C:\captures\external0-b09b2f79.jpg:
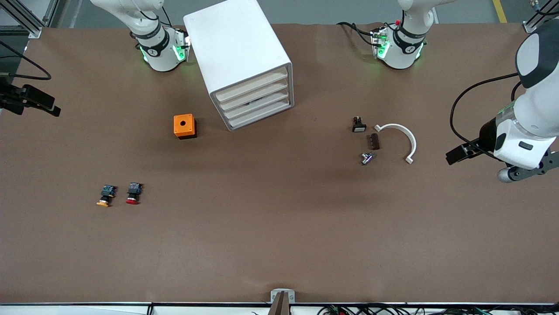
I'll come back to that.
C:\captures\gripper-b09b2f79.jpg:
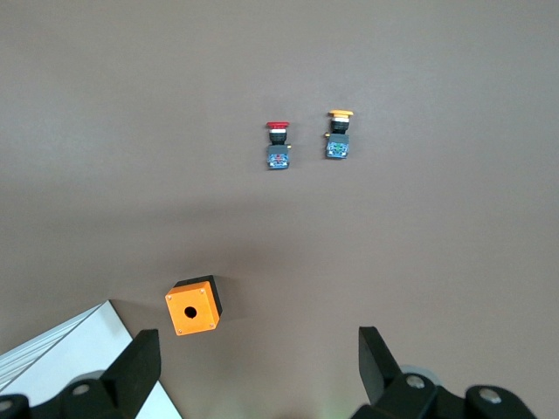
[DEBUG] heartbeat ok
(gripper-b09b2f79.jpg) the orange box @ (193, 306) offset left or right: left by 13.6 cm
